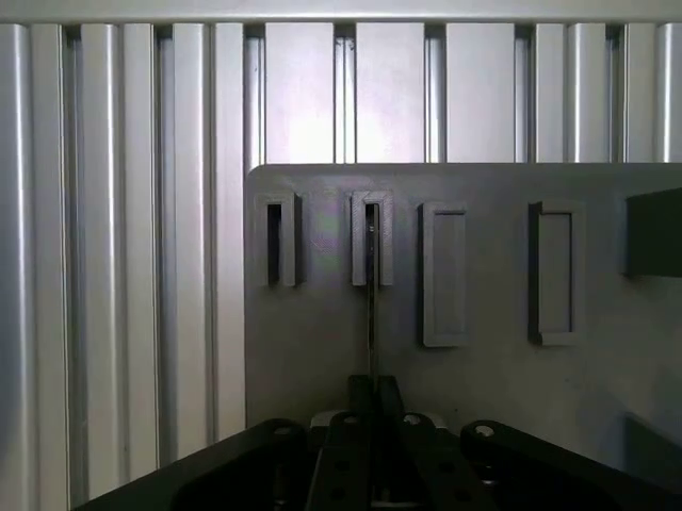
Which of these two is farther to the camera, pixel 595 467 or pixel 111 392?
pixel 111 392

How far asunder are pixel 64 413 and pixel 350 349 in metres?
0.129

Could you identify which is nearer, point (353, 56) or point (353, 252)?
point (353, 252)

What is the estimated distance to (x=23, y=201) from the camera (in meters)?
0.182

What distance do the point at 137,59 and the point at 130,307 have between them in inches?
4.29

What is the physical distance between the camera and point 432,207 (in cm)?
16.7

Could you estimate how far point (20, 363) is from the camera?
18.2 cm

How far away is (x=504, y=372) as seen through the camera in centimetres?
17.6

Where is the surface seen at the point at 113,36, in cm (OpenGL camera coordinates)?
(-9.9, 9.8, -18.2)

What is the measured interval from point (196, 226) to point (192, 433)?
9.1cm

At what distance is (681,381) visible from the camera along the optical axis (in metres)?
0.177

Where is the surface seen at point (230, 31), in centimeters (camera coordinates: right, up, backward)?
(-4.8, 10.1, -18.3)

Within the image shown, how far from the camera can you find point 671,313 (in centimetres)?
17.7

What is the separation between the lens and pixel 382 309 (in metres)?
0.176

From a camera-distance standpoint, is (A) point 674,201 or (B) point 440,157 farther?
(B) point 440,157

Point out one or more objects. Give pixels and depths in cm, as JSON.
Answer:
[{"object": "grey plate", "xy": [310, 362], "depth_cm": 17.6}, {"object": "narrow slotted block", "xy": [371, 240], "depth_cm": 16.0}]

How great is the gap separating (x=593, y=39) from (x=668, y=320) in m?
0.127

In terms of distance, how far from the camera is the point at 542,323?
170 millimetres
